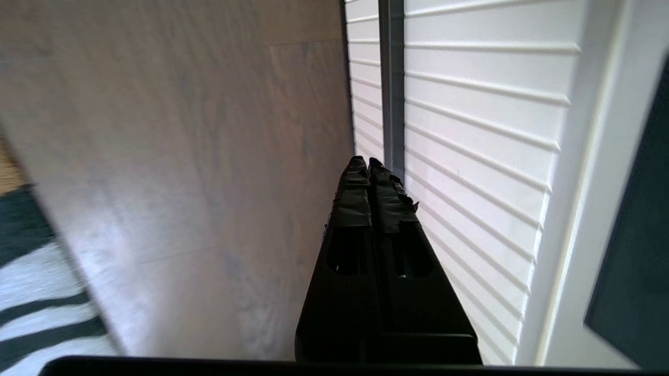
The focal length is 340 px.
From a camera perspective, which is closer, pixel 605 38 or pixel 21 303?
pixel 605 38

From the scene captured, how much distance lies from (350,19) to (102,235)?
0.485 m

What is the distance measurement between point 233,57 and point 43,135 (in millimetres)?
276

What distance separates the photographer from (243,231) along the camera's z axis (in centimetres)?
59.3

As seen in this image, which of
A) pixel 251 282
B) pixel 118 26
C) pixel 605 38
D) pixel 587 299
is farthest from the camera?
pixel 251 282

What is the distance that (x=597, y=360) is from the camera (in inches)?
8.01

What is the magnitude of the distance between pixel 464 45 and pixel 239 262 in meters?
0.534

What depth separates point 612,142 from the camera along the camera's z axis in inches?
5.87

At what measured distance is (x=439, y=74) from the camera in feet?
0.749

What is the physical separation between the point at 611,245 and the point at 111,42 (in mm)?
553

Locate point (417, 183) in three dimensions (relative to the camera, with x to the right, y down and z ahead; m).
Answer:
(0.069, -0.006, 0.291)

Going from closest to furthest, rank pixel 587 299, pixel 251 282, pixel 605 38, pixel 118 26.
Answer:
pixel 605 38
pixel 587 299
pixel 118 26
pixel 251 282

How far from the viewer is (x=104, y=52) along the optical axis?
438mm

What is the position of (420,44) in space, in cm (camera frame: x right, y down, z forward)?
(6.0, -10.4, 24.2)

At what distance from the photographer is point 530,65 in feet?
0.517

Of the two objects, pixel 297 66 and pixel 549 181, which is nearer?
pixel 549 181

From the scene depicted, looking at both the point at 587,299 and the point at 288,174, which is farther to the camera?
the point at 288,174

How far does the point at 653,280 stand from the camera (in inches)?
6.36

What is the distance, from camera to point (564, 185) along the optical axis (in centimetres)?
16.1

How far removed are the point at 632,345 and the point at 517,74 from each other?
0.155 m

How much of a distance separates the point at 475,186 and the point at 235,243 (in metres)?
0.476

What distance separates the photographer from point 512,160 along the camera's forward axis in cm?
18.1

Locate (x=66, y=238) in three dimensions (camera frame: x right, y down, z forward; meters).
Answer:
(-0.411, 0.075, 0.511)
